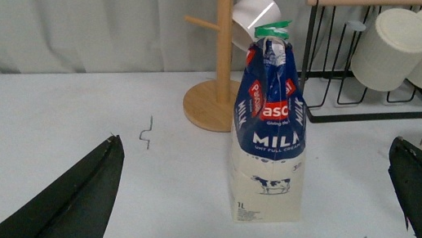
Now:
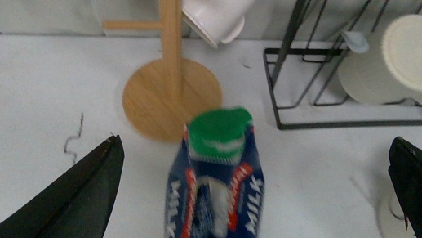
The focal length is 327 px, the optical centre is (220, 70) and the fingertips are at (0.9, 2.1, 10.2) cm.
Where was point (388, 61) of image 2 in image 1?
[382, 35]
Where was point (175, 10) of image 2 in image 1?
[228, 14]
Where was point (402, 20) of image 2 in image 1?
[387, 11]
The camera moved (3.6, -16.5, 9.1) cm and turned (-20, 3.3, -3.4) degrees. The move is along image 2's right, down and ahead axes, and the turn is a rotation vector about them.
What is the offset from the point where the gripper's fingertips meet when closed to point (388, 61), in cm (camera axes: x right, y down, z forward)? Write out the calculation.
Match in image 1: (382, 35)
Lens distortion: small
Without the rotation = (382, 35) rotated by (20, -3.3, 3.4) degrees = (379, -77)
Disparity in y = -77 − 61 = -138 px
Pixels from centre = -77 − 70 = -147 px
Depth = (focal length × move down − pixels from centre × move ahead) / disparity = (327 × (-16.5) − (-147) × 9.1) / (-138) = (-5395.5 − (-1337.7)) / (-138) = -4057.8 / (-138) = 29.4 cm
Right of the camera ≈ 15.3 cm
Down from the camera ≈ -0.8 cm
Offset = (right, down, depth) − fingertips = (15.3, -0.8, 29.4) − (0.9, 2.1, 10.2) = (14.4, -2.9, 19.2) cm
Is that point where the fingertips would close? no
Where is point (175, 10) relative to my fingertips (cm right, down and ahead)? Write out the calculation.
Match in image 1: (228, 14)
Lens distortion: small
Without the rotation = (228, 14) rotated by (20, -3.3, 3.4) degrees = (216, -117)
Disparity in y = -117 − 10 = -127 px
Pixels from centre = -117 − 70 = -187 px
Depth = (focal length × move down − pixels from centre × move ahead) / disparity = (327 × (-16.5) − (-187) × 9.1) / (-127) = (-5395.5 − (-1701.7)) / (-127) = -3693.8 / (-127) = 29.1 cm
Right of the camera = (x − centre x) × depth / focal length = (175 − 220) × 29.1 / 327 = -4.0 cm
Down from the camera = (y − centre y) × depth / focal length = (10 − 70) × 29.1 / 327 = -5.3 cm
Offset = (right, down, depth) − fingertips = (-4.0, -5.3, 29.1) − (0.9, 2.1, 10.2) = (-4.9, -7.4, 18.9) cm
Is that point where the fingertips would close? no
